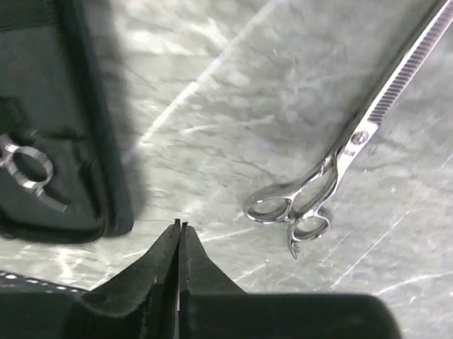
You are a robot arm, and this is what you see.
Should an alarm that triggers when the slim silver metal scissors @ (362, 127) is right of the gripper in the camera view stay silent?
no
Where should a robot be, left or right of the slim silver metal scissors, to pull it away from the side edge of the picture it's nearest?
left
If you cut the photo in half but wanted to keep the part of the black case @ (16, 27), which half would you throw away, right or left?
right
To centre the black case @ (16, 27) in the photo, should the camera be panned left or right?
left
